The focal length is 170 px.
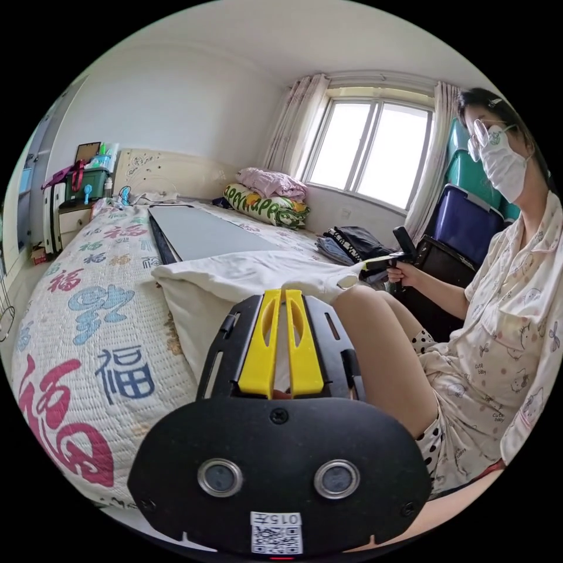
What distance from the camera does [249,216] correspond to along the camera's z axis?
2425 mm

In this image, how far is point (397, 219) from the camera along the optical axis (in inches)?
71.16

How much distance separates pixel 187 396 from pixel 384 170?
323.8 cm

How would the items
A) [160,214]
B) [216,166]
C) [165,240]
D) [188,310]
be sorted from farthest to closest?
[216,166] → [160,214] → [165,240] → [188,310]

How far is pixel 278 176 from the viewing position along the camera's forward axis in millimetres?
2163

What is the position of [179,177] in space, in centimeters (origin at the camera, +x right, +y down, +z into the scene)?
(-185.9, -195.7, 221.0)

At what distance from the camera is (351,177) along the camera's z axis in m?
2.314

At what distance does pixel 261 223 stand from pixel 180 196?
5.791ft

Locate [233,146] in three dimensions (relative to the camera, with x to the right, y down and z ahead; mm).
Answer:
(-1023, -2857, 2516)

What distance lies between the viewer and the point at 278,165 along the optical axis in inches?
107.60

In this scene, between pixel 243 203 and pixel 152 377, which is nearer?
pixel 152 377

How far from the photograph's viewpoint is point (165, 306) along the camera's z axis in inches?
15.37

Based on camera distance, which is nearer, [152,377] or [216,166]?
[152,377]

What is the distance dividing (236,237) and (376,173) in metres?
2.599

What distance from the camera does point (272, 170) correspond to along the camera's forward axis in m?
2.844

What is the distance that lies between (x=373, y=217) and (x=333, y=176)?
125.7 centimetres

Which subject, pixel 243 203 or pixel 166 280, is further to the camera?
pixel 243 203

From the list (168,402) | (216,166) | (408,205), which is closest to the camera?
(168,402)

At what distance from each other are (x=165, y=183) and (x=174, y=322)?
312.2cm

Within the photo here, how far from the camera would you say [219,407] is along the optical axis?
0.160 ft

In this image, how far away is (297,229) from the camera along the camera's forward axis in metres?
2.569

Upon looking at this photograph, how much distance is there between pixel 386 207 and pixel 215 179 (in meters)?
3.065

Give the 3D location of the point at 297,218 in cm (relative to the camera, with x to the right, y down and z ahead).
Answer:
(21.5, -110.0, 249.4)
